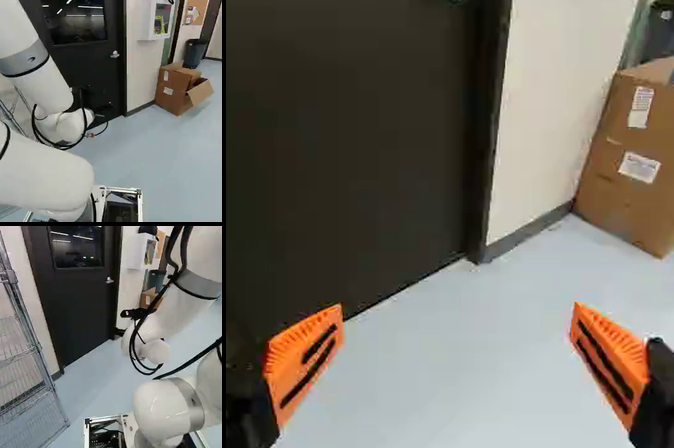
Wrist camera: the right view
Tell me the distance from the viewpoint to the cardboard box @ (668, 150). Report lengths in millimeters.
1217 mm
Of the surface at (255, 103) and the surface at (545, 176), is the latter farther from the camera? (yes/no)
yes
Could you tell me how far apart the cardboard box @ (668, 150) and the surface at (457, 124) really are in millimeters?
862 mm
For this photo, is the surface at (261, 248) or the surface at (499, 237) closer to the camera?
the surface at (261, 248)
